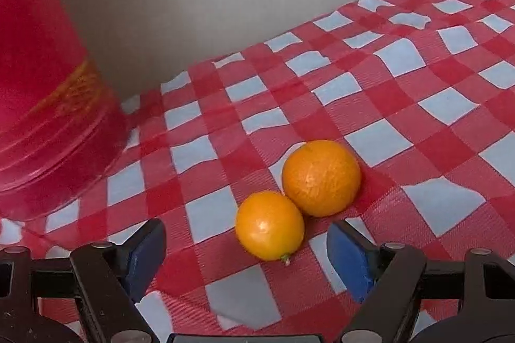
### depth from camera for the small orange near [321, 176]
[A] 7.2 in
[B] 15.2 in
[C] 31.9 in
A

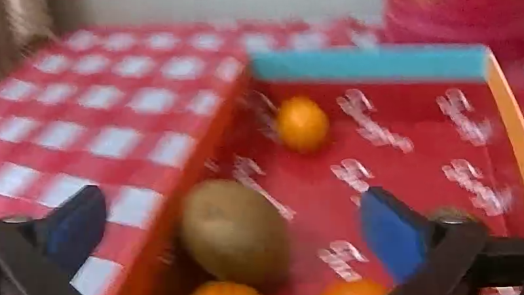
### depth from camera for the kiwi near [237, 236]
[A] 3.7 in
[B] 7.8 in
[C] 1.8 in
B

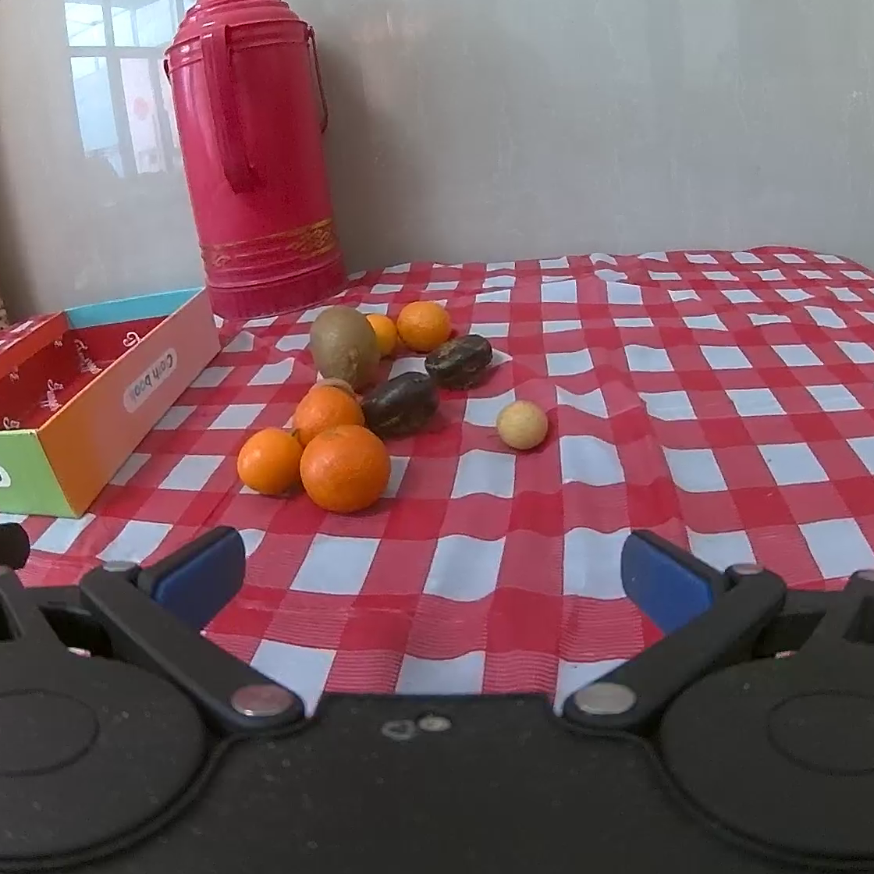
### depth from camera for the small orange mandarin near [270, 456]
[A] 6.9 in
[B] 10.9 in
B

